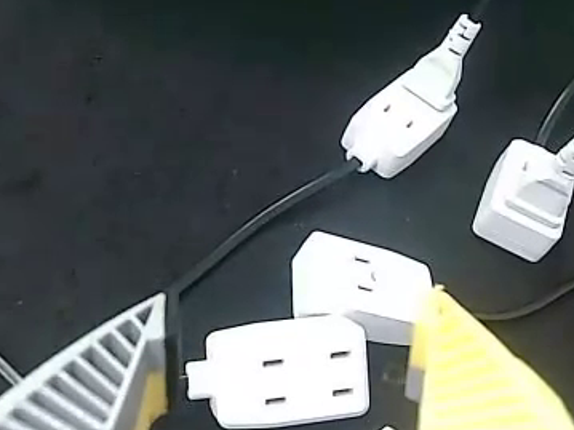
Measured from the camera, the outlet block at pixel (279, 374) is 22.7 centimeters away.
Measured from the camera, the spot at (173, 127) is 30.1 centimeters away.
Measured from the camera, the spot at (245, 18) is 35.1 centimeters away.
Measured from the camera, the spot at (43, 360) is 23.3 centimeters away.
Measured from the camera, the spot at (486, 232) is 30.4 centimeters away.
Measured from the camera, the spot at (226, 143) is 30.3 centimeters away.
